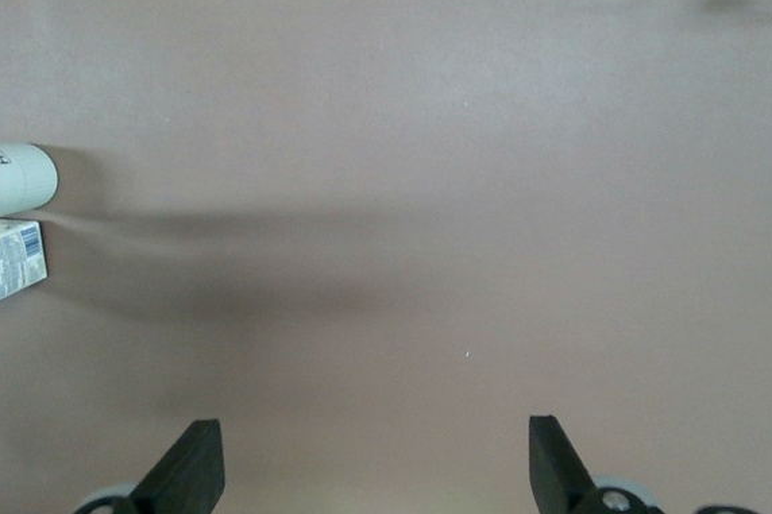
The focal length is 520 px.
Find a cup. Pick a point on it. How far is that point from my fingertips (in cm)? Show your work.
Where the fingertips would meet: pixel (377, 425), depth ≈ 16.4 cm
Cup: pixel (18, 176), depth ≈ 53.8 cm
Ahead = object depth - fingertip depth = 53.8 - 16.4 = 37.4 cm
Right of the fingertips ≈ -40.0 cm
Down from the fingertips ≈ -12.2 cm
Straight-line distance = sqrt(ahead^2 + right^2 + down^2) = sqrt(37.4^2 + (-40.0)^2 + (-12.2)^2) = 56.1 cm
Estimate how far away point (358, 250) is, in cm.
61.4
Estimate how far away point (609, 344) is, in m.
0.626
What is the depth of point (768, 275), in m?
0.603
